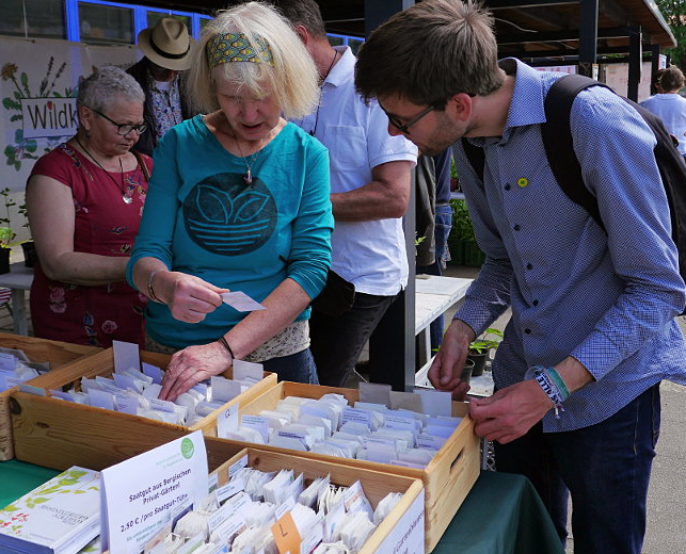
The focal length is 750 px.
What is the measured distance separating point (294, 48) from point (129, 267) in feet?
2.44

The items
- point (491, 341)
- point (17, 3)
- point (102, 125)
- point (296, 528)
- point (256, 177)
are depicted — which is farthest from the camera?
point (17, 3)

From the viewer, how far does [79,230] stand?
263cm

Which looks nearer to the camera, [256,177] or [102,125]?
[256,177]

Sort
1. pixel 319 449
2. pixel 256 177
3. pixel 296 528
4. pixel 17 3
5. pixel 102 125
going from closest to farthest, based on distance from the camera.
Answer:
pixel 296 528, pixel 319 449, pixel 256 177, pixel 102 125, pixel 17 3

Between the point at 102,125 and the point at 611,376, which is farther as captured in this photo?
the point at 102,125

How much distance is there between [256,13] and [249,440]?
1.10m

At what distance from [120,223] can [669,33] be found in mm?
13791

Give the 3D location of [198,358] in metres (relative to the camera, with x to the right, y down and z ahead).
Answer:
(-0.35, 0.20, 1.81)

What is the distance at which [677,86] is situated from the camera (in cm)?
975

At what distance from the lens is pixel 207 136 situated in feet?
6.76

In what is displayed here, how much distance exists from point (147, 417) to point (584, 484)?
38.6 inches

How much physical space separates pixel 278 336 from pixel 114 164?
3.56ft

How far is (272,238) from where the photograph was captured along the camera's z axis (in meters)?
2.02

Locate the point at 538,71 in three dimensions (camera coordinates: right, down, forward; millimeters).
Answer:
(418, -439, 1599)

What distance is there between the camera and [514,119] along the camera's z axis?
1556mm

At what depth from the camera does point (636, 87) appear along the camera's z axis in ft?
40.1

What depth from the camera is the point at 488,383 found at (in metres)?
3.92

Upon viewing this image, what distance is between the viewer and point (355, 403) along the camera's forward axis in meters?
1.69

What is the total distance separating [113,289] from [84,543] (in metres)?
1.54

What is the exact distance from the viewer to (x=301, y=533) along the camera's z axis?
1184 millimetres

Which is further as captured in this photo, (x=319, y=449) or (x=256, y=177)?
(x=256, y=177)

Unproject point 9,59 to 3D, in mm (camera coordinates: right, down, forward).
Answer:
(-2668, -1744, 6032)
